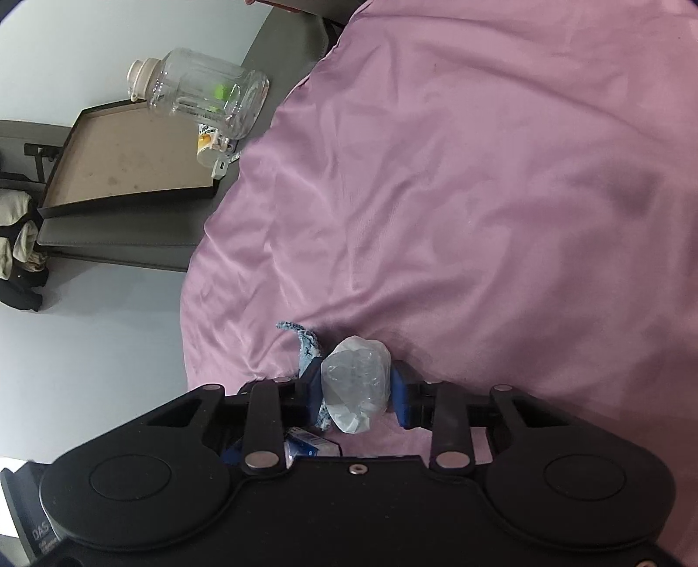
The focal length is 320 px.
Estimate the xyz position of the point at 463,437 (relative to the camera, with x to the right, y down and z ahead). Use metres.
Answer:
(0.024, 0.034, 0.065)

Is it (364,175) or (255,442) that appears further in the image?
(364,175)

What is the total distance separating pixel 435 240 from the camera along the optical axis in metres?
0.140

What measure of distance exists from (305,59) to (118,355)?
54.27 inches

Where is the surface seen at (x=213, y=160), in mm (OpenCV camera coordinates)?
(-269, -238, 529)

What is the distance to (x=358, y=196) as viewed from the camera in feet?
0.584

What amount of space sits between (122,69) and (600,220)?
0.933 m

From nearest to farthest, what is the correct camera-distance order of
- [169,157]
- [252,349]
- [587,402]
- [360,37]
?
[587,402] < [360,37] < [252,349] < [169,157]

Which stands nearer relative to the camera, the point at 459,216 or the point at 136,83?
the point at 459,216

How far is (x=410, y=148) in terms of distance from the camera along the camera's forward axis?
5.89 inches

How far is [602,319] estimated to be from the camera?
0.270 feet

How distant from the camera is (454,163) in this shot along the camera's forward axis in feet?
0.432

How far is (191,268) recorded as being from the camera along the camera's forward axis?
461 mm

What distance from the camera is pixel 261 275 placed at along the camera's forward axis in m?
0.274

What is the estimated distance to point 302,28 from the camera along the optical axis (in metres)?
0.358

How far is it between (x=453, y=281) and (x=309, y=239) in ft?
0.392

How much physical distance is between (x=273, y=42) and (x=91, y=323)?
1.336m
